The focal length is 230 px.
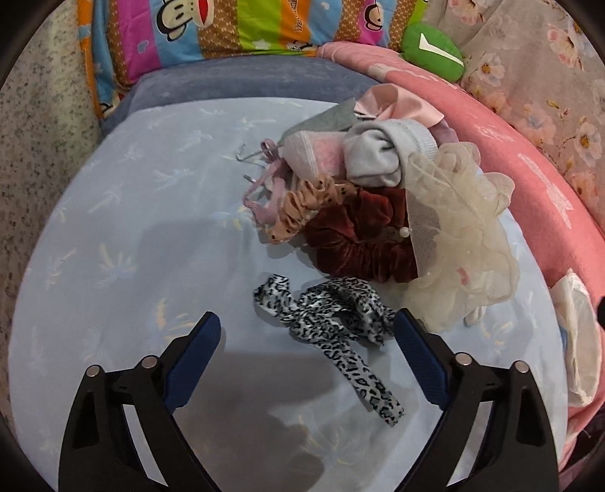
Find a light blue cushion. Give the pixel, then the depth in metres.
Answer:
(132, 227), 0.165 metres

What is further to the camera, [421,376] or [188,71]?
[188,71]

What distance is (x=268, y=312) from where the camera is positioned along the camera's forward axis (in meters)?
0.146

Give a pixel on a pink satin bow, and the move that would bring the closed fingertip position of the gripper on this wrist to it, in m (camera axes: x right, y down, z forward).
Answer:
[397,102], offset (0.071, -0.149, 0.017)

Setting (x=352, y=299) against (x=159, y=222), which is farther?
(x=159, y=222)

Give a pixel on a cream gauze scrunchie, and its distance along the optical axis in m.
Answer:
(458, 230), 0.109 m

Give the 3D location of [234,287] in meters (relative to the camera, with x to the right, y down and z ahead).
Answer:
(-0.050, 0.027, 0.152)

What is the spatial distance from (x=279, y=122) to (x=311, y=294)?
252mm

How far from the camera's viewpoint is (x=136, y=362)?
108mm

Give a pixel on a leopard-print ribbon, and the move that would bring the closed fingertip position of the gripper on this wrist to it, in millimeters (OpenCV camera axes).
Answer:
(332,325), offset (15, 11, 0)

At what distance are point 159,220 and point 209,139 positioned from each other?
0.135 m

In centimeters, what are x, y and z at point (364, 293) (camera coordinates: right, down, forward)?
(3.3, 2.7, 13.3)

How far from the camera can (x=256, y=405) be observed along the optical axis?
11.1 cm

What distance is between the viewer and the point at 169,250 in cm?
15.9

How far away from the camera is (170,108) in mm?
305

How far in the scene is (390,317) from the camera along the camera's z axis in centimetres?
12.9

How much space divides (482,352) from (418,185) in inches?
6.11

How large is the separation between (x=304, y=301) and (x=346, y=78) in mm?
675

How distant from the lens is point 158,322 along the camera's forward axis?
0.127 meters

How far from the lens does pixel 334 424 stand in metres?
0.109

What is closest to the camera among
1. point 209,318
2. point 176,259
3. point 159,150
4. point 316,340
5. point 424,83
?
point 209,318

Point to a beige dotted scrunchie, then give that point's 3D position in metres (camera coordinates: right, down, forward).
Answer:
(302, 204), at (-0.003, -0.026, 0.139)

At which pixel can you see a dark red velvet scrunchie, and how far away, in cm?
(359,234), 13.9 cm
